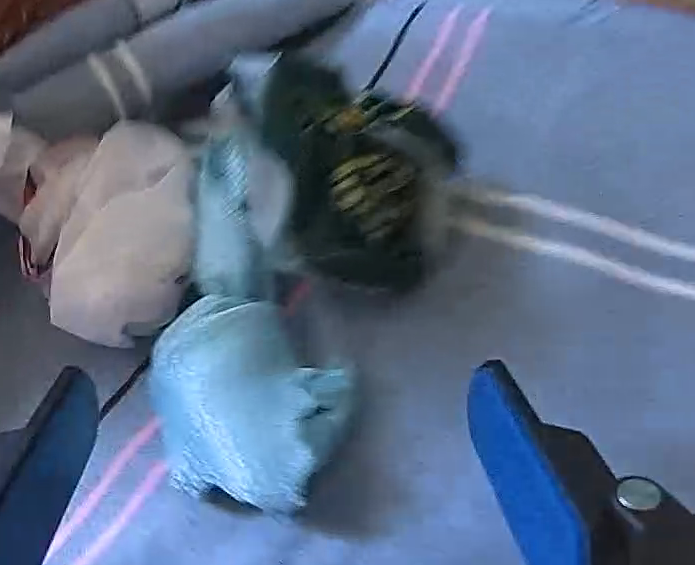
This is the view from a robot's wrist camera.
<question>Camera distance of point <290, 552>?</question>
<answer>16.1 cm</answer>
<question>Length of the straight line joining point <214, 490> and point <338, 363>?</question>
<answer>5.6 cm</answer>
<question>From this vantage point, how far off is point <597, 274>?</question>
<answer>18.1 cm</answer>
